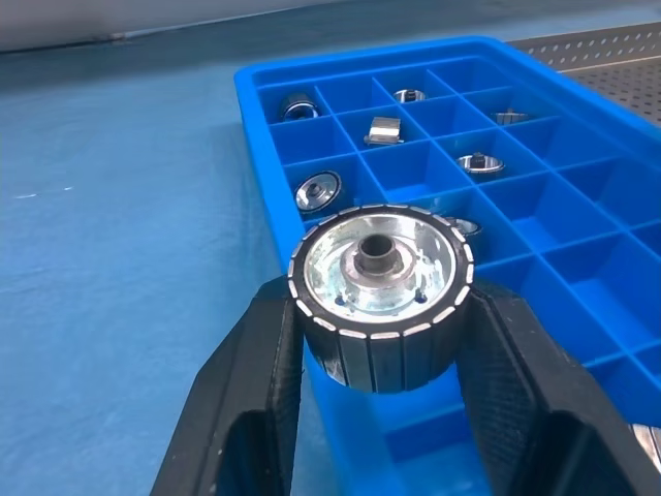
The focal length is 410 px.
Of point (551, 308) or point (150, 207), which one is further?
point (150, 207)

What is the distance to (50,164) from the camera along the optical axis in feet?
1.158

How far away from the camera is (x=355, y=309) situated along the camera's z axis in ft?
0.265

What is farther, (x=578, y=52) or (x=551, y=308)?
(x=578, y=52)

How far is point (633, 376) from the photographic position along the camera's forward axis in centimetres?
14.9

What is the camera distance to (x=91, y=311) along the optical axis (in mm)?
239

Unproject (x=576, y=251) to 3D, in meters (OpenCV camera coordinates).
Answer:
(0.125, -0.002, 0.198)

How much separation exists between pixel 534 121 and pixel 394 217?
242 mm

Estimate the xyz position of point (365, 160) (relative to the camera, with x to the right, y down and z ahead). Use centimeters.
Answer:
(2.6, -6.2, 26.7)

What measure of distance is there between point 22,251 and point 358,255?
28.6 cm

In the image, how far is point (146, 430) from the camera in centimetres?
19.0

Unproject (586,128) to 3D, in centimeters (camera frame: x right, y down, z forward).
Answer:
(17.3, -8.4, 26.4)

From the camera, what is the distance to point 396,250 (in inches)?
3.32

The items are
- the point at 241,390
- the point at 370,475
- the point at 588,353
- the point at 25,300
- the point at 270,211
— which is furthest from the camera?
the point at 25,300

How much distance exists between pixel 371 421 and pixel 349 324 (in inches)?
2.50

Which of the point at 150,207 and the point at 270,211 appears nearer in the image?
the point at 270,211

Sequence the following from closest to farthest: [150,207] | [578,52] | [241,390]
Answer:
[241,390] < [150,207] < [578,52]

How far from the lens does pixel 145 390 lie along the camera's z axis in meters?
0.205

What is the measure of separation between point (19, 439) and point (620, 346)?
0.876ft

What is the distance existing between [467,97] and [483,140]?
6.2cm

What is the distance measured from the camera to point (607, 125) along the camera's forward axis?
0.250 metres

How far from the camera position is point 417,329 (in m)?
0.074

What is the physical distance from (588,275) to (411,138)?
147 millimetres
